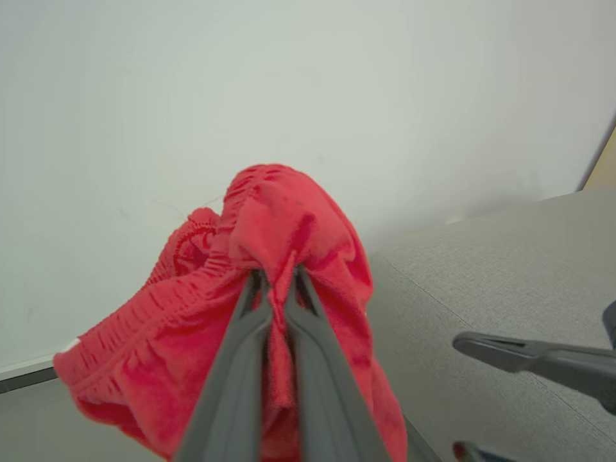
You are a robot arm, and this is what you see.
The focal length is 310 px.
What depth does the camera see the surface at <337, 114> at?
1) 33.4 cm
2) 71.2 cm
2
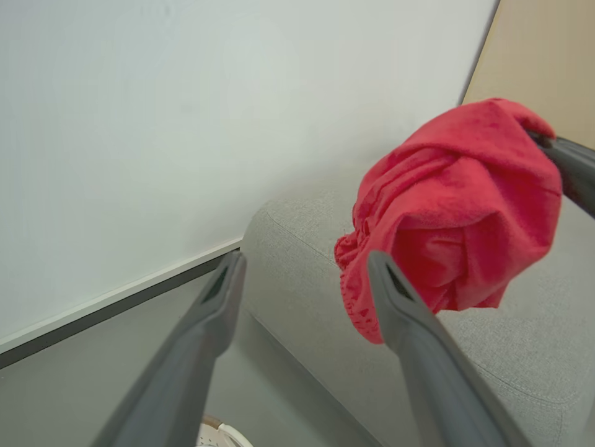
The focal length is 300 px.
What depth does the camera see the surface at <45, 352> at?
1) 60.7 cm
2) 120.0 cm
1
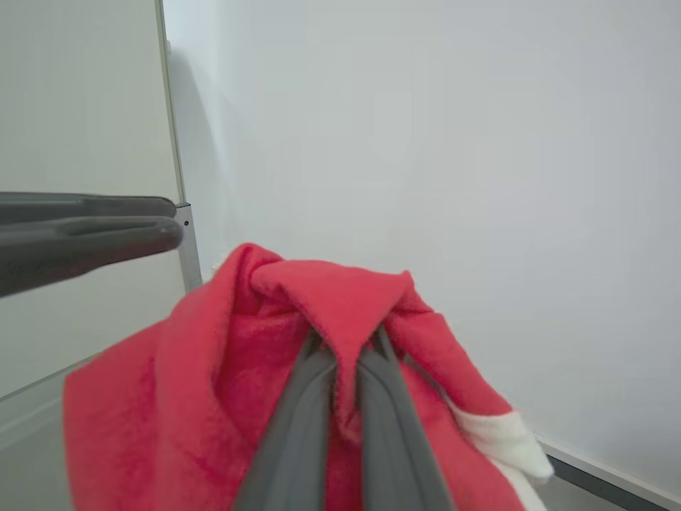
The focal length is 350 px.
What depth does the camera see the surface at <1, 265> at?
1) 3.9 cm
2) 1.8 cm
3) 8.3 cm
3
